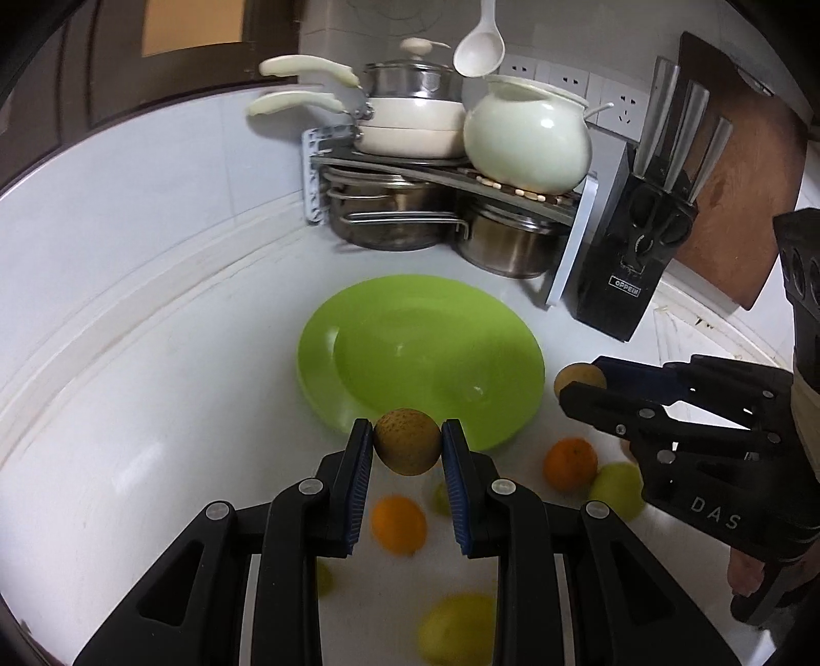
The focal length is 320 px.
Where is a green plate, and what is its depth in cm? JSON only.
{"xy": [359, 313], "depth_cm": 31.2}
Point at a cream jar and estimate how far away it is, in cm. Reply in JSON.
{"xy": [528, 139], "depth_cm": 24.5}
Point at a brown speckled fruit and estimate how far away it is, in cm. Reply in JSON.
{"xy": [408, 449], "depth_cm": 11.0}
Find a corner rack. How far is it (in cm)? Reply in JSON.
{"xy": [436, 169], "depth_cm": 34.0}
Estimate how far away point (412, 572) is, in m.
0.16
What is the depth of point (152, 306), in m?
0.30
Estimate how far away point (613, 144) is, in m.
0.33
